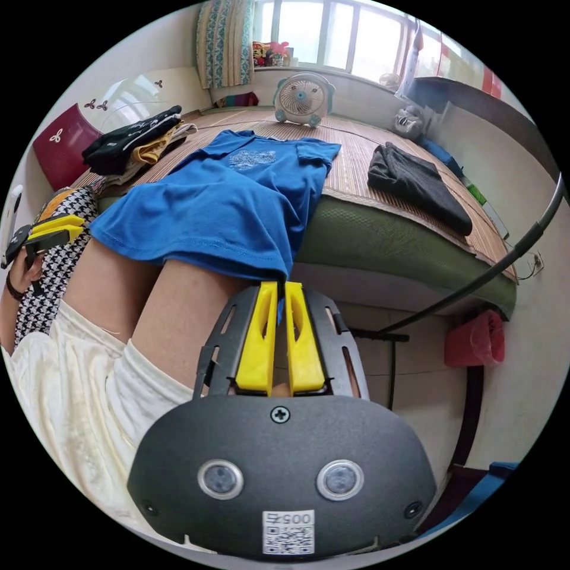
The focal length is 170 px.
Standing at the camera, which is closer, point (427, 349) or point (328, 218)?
point (328, 218)

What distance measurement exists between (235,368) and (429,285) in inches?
19.90

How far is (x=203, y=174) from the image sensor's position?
0.307m

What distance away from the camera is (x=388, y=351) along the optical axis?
2.057 feet

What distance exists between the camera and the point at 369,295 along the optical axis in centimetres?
62.7

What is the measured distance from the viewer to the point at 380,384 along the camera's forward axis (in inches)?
22.29

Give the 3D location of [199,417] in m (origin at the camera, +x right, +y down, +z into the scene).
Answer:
(-0.029, 0.043, 0.041)

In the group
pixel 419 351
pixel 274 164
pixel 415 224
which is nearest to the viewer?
pixel 415 224

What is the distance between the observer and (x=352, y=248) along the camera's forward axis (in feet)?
1.074

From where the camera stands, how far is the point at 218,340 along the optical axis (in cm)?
7.5

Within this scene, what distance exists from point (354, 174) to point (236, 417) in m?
0.488

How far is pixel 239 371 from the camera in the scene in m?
0.063

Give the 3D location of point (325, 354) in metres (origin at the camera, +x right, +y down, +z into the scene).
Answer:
(0.017, 0.030, 0.070)

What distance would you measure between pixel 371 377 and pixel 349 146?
90.5 cm

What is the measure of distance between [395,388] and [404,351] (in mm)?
176

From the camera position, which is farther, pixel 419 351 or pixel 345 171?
pixel 419 351

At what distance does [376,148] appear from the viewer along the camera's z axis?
0.421 metres

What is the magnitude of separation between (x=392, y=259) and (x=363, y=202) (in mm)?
138

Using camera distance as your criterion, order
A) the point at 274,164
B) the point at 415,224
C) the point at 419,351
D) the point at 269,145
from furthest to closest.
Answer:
the point at 419,351, the point at 269,145, the point at 274,164, the point at 415,224

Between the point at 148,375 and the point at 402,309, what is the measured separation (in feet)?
2.956

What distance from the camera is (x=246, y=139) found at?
41.3 cm

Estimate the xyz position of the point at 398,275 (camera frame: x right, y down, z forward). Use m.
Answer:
(0.279, -0.032, 0.360)

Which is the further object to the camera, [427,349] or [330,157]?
[427,349]
